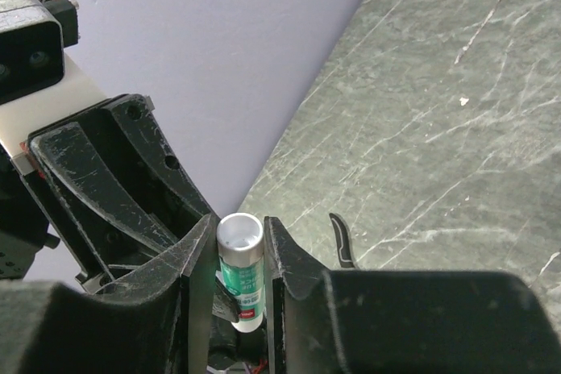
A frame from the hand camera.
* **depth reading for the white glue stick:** 139 millimetres.
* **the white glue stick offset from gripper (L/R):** Left: 1 millimetre.
